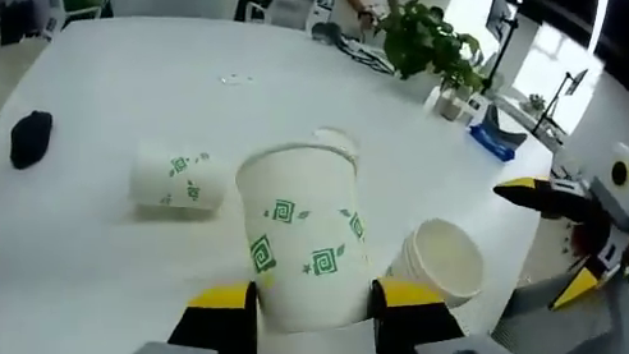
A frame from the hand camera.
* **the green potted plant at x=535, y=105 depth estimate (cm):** 301.4
